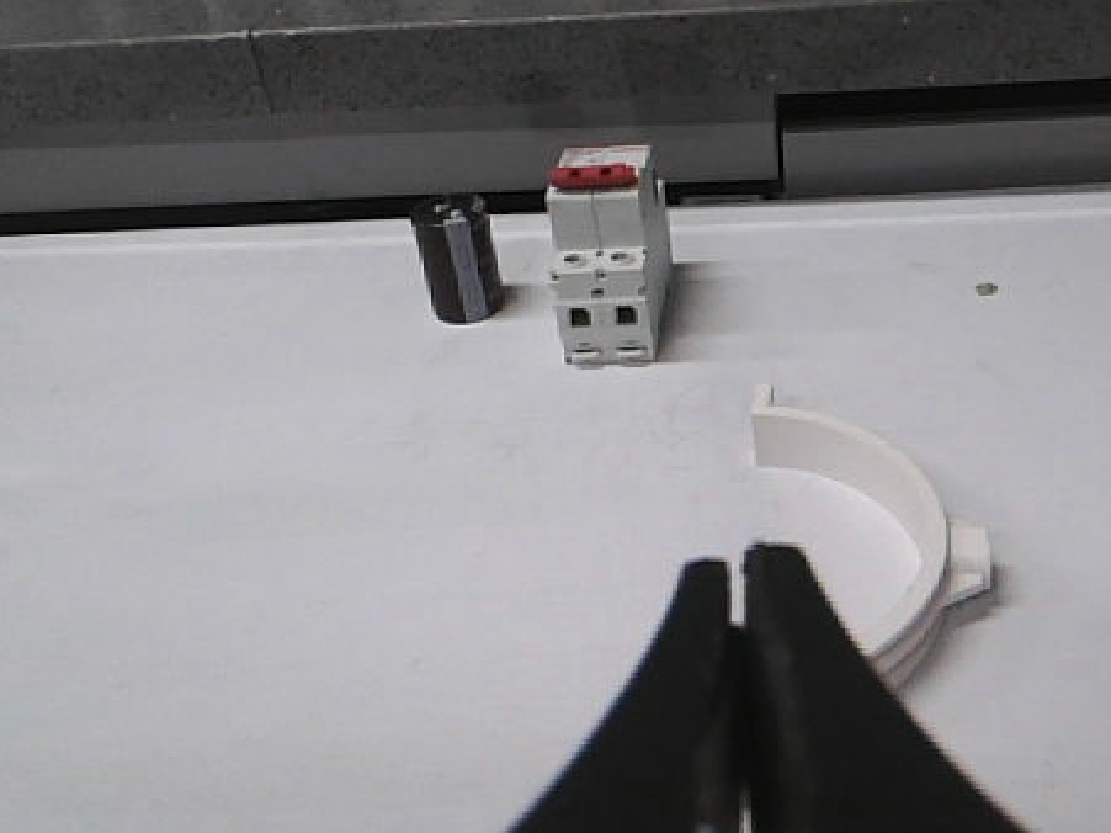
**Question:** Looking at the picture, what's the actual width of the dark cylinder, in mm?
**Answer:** 28

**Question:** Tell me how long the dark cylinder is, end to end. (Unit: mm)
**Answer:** 52

